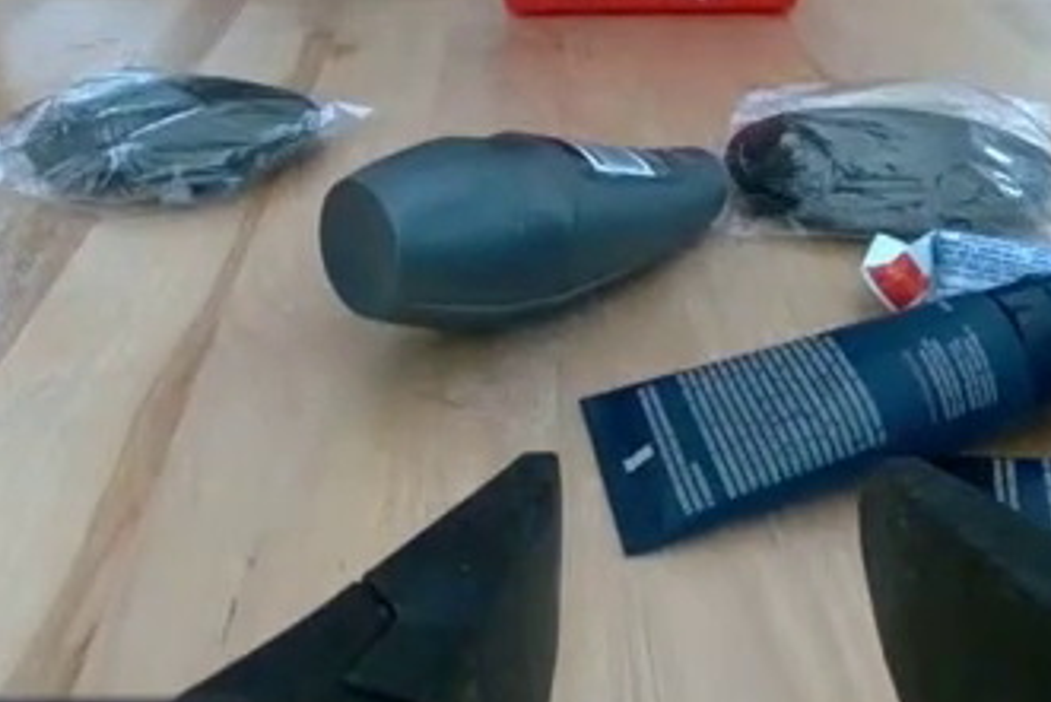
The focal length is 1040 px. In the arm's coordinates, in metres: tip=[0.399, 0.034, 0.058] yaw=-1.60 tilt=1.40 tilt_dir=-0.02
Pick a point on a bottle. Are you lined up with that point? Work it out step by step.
Bottle: pixel (509, 223)
Going straight down, the gripper lands: below the image
Offset right in the image ≈ -0.035 m
Offset up in the image ≈ 0.126 m
Image right, in the arm's axes = (cos(yaw), sin(yaw)) = (cos(-1.60), sin(-1.60)) = (-0.029, -1.000)
Image up, in the arm's axes = (-sin(yaw), cos(yaw)) = (1.000, -0.029)
Move = offset right × image right + offset up × image up = -0.035 × (-0.029, -1.000) + 0.126 × (1.000, -0.029) = (0.127, 0.031) m
New position = tip + move = (0.399, 0.034) + (0.127, 0.031) = (0.526, 0.065) m
Length of the move = √(0.127² + 0.031²) = 0.131 m
Lined up (within 0.02 m)? 0.131 ≥ 0.02, so no
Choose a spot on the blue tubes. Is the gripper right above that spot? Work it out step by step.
Blue tubes: pixel (858, 408)
Going straight down, the gripper lands: below the image
Offset right in the image ≈ 0.037 m
Offset up in the image ≈ 0.082 m
Image right, in the arm's axes = (cos(yaw), sin(yaw)) = (cos(-1.60), sin(-1.60)) = (-0.029, -1.000)
Image up, in the arm's axes = (-sin(yaw), cos(yaw)) = (1.000, -0.029)
Move = offset right × image right + offset up × image up = 0.037 × (-0.029, -1.000) + 0.082 × (1.000, -0.029) = (0.081, -0.039) m
New position = tip + move = (0.399, 0.034) + (0.081, -0.039) = (0.480, -0.005) m
Length of the move = √(0.081² + (-0.039)²) = 0.090 m
Lined up (within 0.02 m)? 0.090 ≥ 0.02, so no
